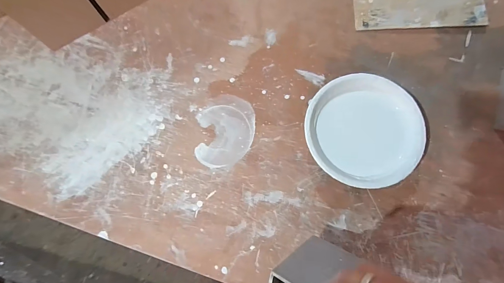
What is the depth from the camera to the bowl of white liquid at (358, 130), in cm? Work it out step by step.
Opposite edges: (303, 129), (427, 129)
Real span across the line of sight ≈ 19.4 cm
Span in the image = 427 - 303 = 124 px
Focal length ≈ 280 px
Depth = focal length · real span / span in the image = 280 · 19.4 / 124 = 43.8 cm
